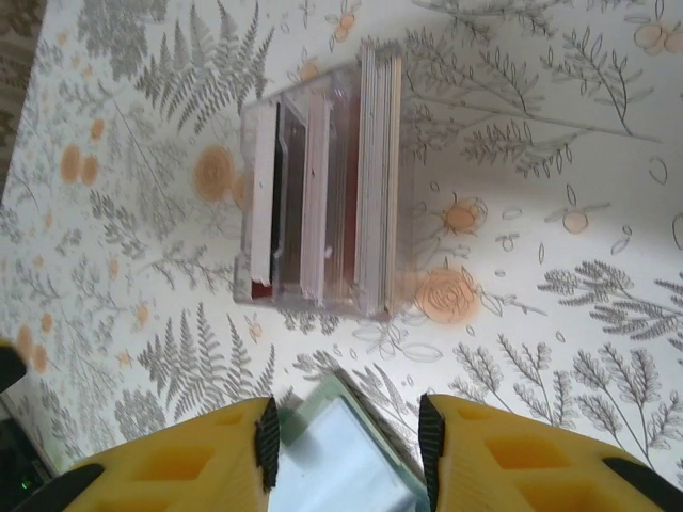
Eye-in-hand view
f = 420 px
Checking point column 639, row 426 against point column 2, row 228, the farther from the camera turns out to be point column 2, row 228.
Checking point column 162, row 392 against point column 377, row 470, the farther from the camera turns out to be point column 162, row 392.
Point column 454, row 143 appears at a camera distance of 20 centimeters.
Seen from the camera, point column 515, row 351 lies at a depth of 18 centimeters.
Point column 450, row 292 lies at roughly 20 centimeters from the camera.
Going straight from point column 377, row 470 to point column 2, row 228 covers 53 centimeters.
